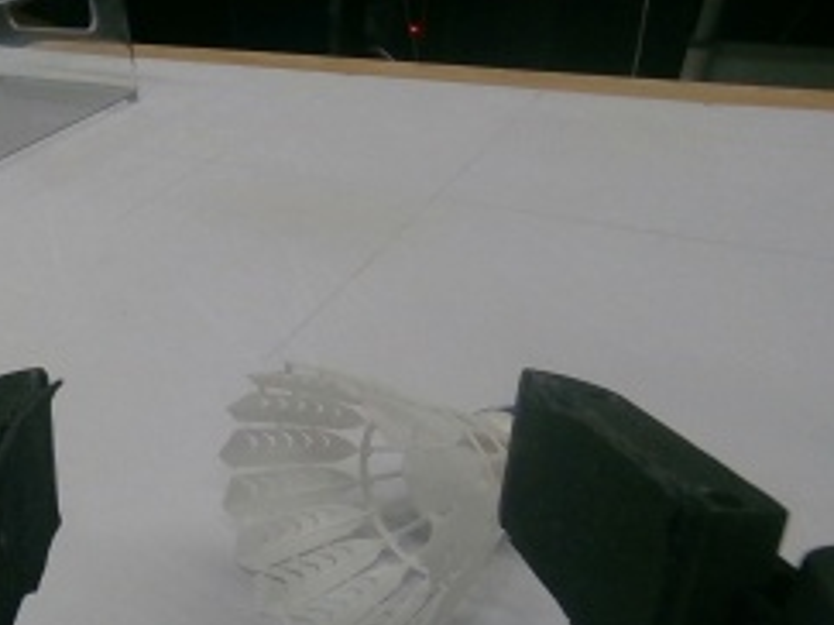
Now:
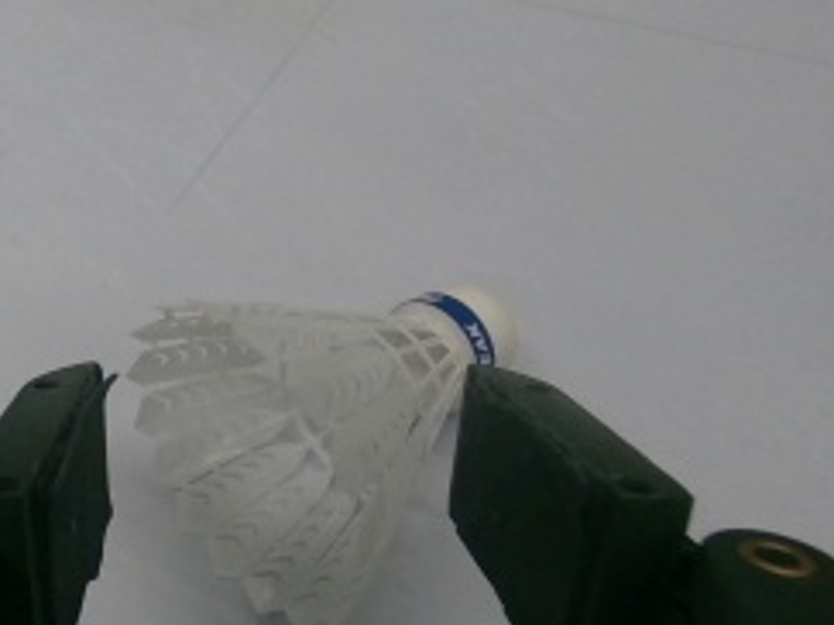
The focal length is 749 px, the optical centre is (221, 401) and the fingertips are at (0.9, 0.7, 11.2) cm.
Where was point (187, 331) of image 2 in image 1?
[276, 413]
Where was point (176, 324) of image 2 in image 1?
[267, 402]
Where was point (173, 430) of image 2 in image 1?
[256, 516]
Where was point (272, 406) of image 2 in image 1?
[351, 501]
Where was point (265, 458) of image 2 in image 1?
[342, 549]
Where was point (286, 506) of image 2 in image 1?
[361, 594]
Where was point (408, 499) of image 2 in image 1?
[484, 595]
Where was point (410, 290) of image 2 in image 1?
[488, 403]
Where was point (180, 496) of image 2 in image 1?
[258, 578]
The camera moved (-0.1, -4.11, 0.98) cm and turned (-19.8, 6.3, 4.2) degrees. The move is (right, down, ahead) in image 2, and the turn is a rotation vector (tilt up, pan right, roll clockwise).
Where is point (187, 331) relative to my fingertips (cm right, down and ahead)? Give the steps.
Match in image 1: (276, 413)
Lens distortion: small
With the camera's turn undone = (276, 413) rotated by (19.8, -6.3, -4.2) degrees = (184, 144)
Parallax in y = 144 − 331 = -187 px
Pixels from centre = 144 − 401 = -257 px
Depth = (focal length × move down − pixels from centre × move ahead) / parallax = (749 × (-4.11) − (-257) × 0.98) / (-187) = (-3078.39 − (-251.86)) / (-187) = -2826.53 / (-187) = 15.1 cm
Right of the camera = (x − centre x) × depth / focal length = (187 − 221) × 15.1 / 749 = -0.7 cm
Down from the camera = (y − centre y) × depth / focal length = (331 − 401) × 15.1 / 749 = -1.4 cm
From the fingertips = (right, down, depth) − fingertips = (-0.7, -1.4, 15.1) − (0.9, 0.7, 11.2) = (-1.6, -2.1, 3.9) cm
Between the fingers? no
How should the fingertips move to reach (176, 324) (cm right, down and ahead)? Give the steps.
Match in image 1: (267, 402)
Lens distortion: small
With the camera's turn undone = (267, 402) rotated by (19.8, -6.3, -4.2) degrees = (174, 132)
Parallax in y = 132 − 324 = -192 px
Pixels from centre = 132 − 401 = -269 px
Depth = (focal length × move down − pixels from centre × move ahead) / parallax = (749 × (-4.11) − (-269) × 0.98) / (-192) = (-3078.39 − (-263.62)) / (-192) = -2814.77 / (-192) = 14.7 cm
Right of the camera = (x − centre x) × depth / focal length = (176 − 221) × 14.7 / 749 = -0.9 cm
Down from the camera = (y − centre y) × depth / focal length = (324 − 401) × 14.7 / 749 = -1.5 cm
From the fingertips = (right, down, depth) − fingertips = (-0.9, -1.5, 14.7) − (0.9, 0.7, 11.2) = (-1.8, -2.2, 3.5) cm
Between the fingers? no
